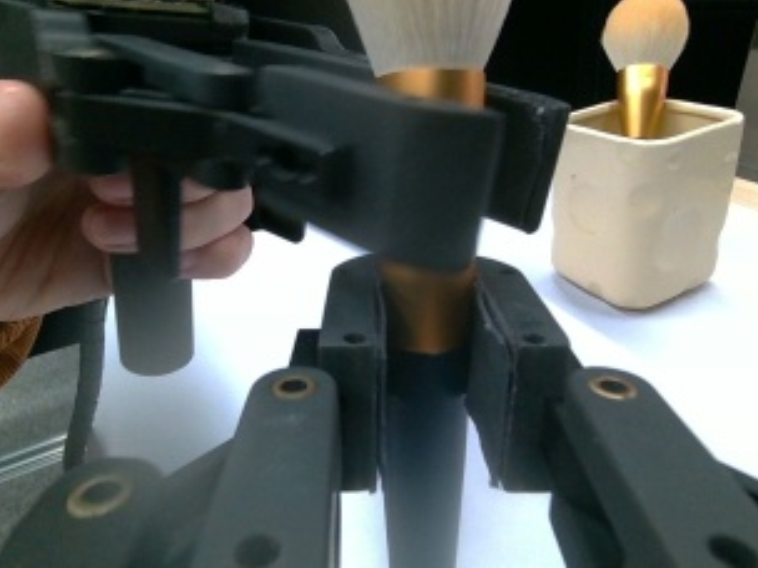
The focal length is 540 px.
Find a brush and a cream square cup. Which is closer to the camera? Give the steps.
Brush: at (647, 26), depth ≈ 32.6 cm
Cream square cup: at (642, 190), depth ≈ 29.0 cm
Compare the depths: 29.0 < 32.6
Closer to the camera: cream square cup
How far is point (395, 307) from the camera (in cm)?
8.4
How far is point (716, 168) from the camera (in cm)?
29.6
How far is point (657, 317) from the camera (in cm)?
32.4
